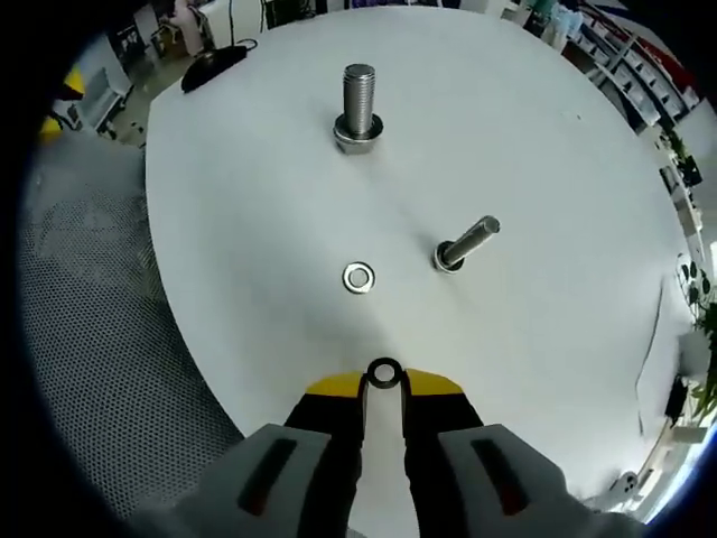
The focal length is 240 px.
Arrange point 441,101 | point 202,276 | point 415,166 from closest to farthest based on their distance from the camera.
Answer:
point 202,276
point 415,166
point 441,101

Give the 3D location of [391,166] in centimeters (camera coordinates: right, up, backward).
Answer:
(1.3, 7.5, -16.3)

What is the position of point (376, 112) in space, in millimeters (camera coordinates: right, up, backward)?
(3, 137, -177)

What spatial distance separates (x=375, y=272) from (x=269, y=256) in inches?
2.74

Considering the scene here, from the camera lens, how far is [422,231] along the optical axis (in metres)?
0.153

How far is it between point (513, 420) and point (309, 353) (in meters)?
0.155

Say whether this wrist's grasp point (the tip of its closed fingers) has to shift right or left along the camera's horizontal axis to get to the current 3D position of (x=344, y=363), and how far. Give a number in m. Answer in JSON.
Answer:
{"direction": "left", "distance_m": 0.029}

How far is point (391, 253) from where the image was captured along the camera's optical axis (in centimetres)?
14.8

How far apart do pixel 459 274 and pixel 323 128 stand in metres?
0.157

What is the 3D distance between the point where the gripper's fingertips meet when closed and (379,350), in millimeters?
12

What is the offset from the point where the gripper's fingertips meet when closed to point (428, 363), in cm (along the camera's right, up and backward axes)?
(2.2, -0.3, -0.6)

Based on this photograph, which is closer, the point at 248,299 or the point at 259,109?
the point at 248,299

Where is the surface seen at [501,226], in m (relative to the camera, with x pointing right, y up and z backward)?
(0.096, 0.031, -0.158)

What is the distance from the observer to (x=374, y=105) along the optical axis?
0.590 feet

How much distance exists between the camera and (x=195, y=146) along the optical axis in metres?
0.162

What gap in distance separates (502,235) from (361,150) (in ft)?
0.403

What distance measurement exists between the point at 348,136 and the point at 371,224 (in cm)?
6.8

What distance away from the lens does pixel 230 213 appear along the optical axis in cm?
14.8

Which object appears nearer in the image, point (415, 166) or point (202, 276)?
point (202, 276)

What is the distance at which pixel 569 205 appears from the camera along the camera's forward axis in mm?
172

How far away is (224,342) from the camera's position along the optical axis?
128 mm

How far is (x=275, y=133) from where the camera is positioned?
0.166 meters

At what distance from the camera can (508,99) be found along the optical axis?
0.206 meters

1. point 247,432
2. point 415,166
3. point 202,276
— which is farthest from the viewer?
point 415,166

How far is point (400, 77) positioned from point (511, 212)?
184 millimetres

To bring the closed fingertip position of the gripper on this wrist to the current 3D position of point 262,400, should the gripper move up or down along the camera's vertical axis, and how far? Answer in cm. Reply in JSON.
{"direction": "down", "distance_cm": 2.9}
